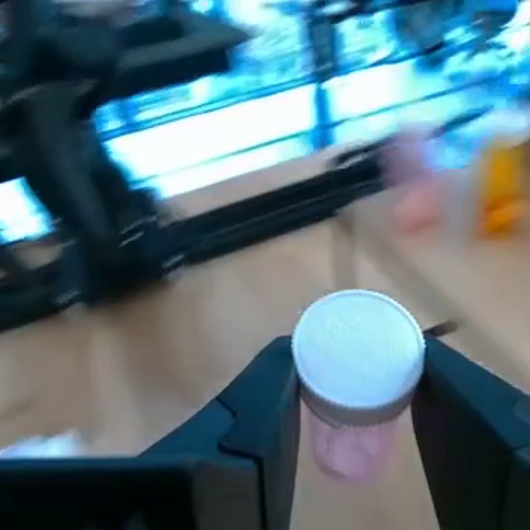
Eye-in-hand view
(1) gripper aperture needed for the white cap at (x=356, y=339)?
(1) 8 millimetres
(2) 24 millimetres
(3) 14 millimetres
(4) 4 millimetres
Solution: (2) 24 millimetres
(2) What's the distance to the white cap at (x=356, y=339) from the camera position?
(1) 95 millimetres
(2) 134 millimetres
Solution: (1) 95 millimetres
